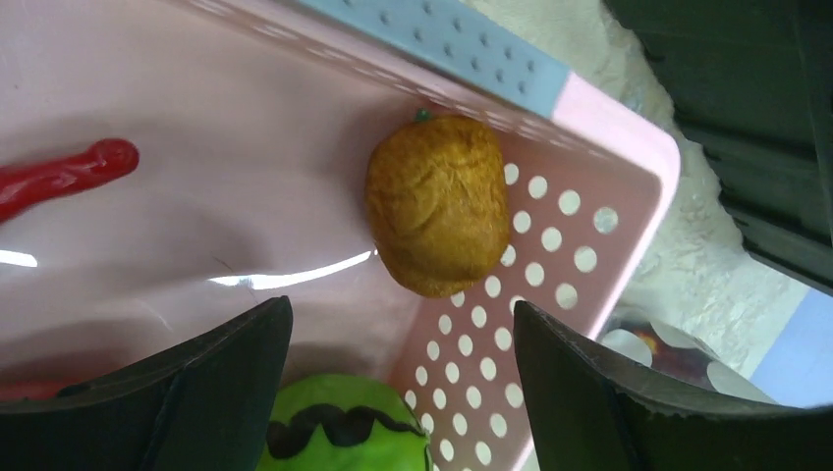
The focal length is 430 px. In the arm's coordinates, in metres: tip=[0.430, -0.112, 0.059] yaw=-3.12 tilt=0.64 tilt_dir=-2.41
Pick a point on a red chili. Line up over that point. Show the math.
Red chili: at (38, 182)
Spot straight below the gripper: (355, 257)
Offset right in the picture ~ -0.088 m
Offset up in the picture ~ 0.052 m
Picture right, in the arm's axes = (cos(yaw), sin(yaw)) = (cos(-3.12), sin(-3.12)) = (-1.000, -0.022)
Picture up, in the arm's axes = (-sin(yaw), cos(yaw)) = (0.022, -1.000)
Move = offset right * picture right + offset up * picture up = -0.088 * (-1.000, -0.022) + 0.052 * (0.022, -1.000) = (0.089, -0.050) m
Goal = tip + move = (0.430, -0.112) + (0.089, -0.050) = (0.519, -0.162) m
Distance to move = sqrt(0.089**2 + (-0.050)**2) = 0.102 m
Lined up before the move (within 0.02 m)? 0.102 >= 0.02, so no
